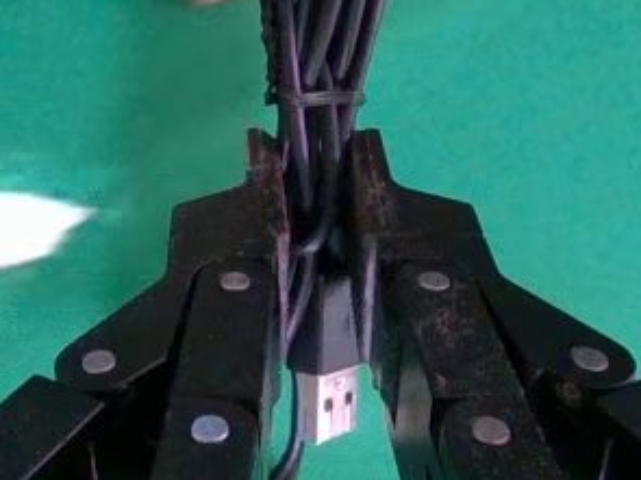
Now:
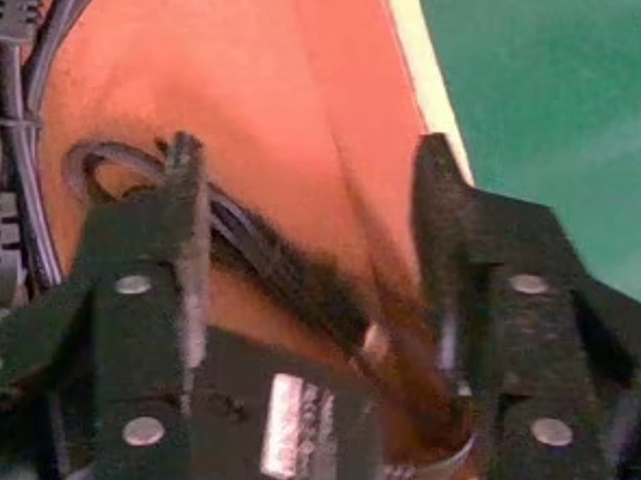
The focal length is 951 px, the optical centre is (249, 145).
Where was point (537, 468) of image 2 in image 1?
on the gripper
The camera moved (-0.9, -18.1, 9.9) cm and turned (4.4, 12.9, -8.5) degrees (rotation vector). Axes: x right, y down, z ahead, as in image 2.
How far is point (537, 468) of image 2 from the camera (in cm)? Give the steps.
In image 1: it moves with the camera, so can't triangulate
Depth by eye ≈ 8.7 cm
